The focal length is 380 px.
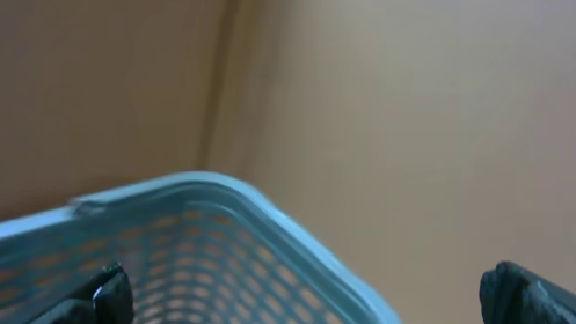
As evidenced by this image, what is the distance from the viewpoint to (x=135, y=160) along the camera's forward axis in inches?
25.98

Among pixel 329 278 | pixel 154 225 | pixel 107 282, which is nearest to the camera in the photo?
pixel 107 282

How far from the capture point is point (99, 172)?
2.058 feet

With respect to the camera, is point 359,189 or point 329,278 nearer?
point 329,278

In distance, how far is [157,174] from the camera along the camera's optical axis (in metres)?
0.705

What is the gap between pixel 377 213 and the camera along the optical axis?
24.95 inches

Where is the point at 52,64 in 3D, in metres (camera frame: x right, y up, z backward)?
(-0.305, 0.128, -0.503)

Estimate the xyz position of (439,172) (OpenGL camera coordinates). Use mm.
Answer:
(224, -16, -542)

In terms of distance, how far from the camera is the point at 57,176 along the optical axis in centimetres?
58.4

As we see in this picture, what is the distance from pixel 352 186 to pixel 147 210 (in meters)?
0.364

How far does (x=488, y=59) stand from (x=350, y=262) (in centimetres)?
42.0

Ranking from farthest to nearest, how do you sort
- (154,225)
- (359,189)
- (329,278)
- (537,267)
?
(359,189), (537,267), (154,225), (329,278)

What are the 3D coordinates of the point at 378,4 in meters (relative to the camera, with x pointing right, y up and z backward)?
(0.135, 0.236, -0.543)

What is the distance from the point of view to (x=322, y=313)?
372 mm

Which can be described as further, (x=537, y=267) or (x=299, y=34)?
(x=299, y=34)

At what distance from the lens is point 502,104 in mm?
462

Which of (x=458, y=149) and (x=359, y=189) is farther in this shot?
(x=359, y=189)

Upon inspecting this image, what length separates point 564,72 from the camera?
16.06 inches

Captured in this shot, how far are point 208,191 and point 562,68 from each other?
1.413ft

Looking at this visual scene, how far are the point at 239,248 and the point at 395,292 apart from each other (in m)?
0.344

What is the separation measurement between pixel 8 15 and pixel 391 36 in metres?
0.484

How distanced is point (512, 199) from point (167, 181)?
0.437 metres

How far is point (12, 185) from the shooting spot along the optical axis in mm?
549
